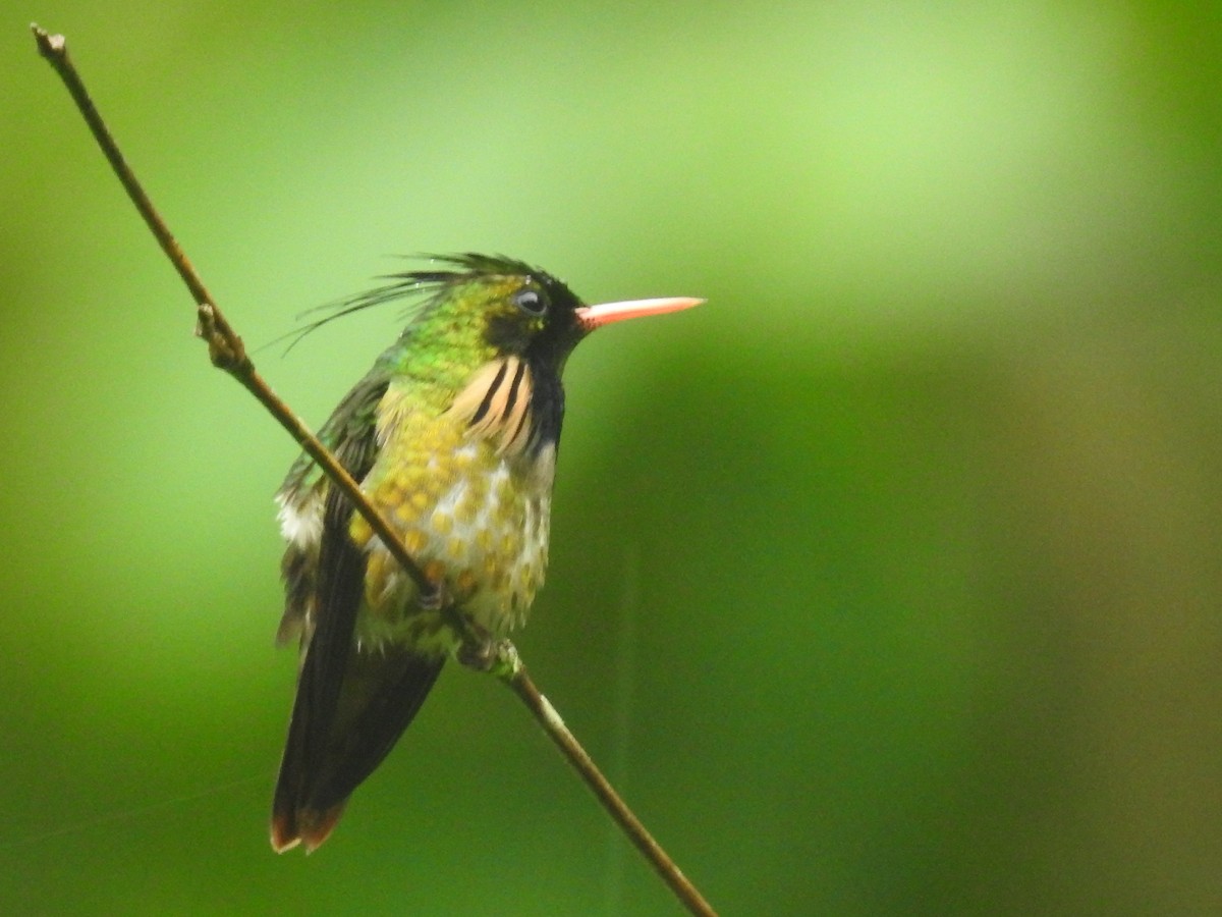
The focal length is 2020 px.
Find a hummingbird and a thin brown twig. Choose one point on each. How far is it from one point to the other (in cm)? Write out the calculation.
Hummingbird: pixel (442, 507), depth ≈ 21.0 cm
Thin brown twig: pixel (212, 318), depth ≈ 16.1 cm
Gap in the image plane ≈ 2.2 cm
Depth gap = 21.0 - 16.1 = 4.9 cm
Distance = √(gap in the image plane² + depth gap²) = √(2.2² + 4.9²) = 5.4 cm
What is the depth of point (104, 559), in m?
0.21
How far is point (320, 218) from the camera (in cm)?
21.2
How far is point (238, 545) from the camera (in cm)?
20.4
